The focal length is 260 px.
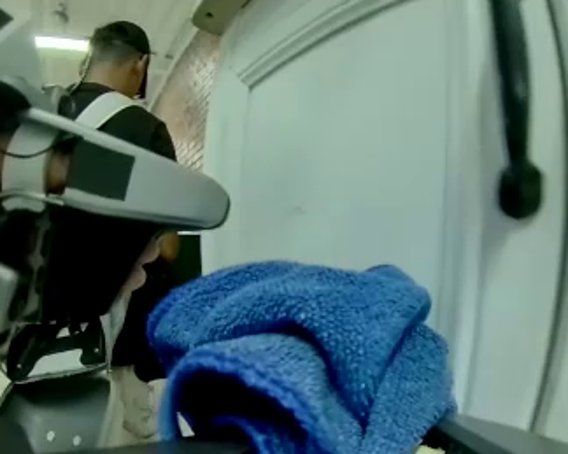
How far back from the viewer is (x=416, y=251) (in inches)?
4.67

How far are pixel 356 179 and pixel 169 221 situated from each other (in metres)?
0.102

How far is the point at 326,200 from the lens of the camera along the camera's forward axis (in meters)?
0.174

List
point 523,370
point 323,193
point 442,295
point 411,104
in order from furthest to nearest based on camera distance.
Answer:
point 323,193
point 411,104
point 442,295
point 523,370

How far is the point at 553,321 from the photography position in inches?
2.34

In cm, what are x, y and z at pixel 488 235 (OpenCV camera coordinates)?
(8.1, 0.0, 8.6)

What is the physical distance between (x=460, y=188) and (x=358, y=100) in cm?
8.9

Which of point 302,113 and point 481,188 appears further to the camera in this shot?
point 302,113

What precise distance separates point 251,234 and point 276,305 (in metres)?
0.177

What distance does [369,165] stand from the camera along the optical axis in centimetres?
14.7

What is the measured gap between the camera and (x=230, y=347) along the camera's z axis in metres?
0.070

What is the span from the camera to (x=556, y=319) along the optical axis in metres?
0.058

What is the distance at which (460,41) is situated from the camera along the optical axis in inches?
4.05

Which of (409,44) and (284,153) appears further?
(284,153)

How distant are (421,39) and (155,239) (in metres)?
0.187

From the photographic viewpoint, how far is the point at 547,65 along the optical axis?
0.067 meters

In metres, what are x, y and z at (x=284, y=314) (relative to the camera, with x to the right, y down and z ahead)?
(-0.001, 0.024, 0.073)

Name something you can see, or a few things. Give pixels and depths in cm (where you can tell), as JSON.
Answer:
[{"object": "handles", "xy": [514, 83], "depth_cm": 6.3}, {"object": "person", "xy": [162, 139]}, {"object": "cloth", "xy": [316, 400], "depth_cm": 5.8}]
